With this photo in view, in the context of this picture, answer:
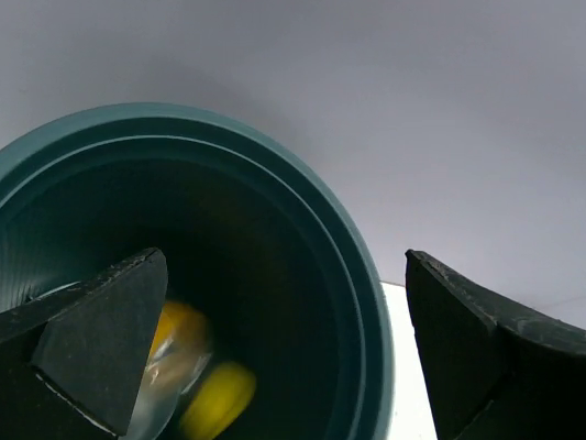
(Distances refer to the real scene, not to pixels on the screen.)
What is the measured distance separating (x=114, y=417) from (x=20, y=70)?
0.240 metres

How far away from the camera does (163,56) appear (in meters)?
0.254

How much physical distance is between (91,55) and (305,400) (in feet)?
0.812

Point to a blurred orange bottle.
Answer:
(192, 384)

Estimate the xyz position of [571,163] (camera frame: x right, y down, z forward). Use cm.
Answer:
(24.4, -5.0, 37.1)

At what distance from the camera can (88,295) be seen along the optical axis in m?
0.100

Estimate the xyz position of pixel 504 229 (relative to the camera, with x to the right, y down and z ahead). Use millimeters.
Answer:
(245, 11, 495)

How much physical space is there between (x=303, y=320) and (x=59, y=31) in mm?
232

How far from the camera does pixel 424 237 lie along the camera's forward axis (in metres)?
0.508

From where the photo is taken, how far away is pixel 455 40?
0.248 metres

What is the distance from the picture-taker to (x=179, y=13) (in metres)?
0.229

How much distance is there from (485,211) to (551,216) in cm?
8.1

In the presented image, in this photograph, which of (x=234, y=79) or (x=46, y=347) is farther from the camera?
(x=234, y=79)

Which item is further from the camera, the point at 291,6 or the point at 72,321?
the point at 291,6

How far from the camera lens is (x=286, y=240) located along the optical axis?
303 millimetres

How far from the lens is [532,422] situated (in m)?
0.067

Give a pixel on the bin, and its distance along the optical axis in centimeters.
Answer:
[368,307], 27.1 centimeters

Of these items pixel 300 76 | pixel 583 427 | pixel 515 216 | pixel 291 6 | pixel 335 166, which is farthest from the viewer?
pixel 515 216

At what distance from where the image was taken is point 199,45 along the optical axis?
248mm
